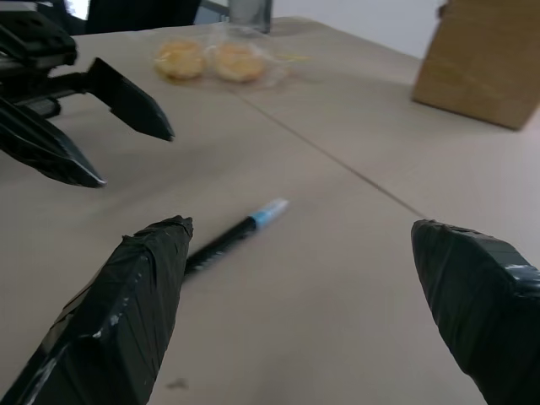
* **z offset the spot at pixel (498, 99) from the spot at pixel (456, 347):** 32 cm
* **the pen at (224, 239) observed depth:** 21 cm
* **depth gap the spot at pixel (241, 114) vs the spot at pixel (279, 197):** 12 cm
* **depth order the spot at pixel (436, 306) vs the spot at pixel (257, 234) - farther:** the spot at pixel (257, 234)
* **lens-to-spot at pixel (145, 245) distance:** 7 cm
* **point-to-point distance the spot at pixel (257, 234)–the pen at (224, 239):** 3 cm
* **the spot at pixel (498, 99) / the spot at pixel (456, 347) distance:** 42 cm
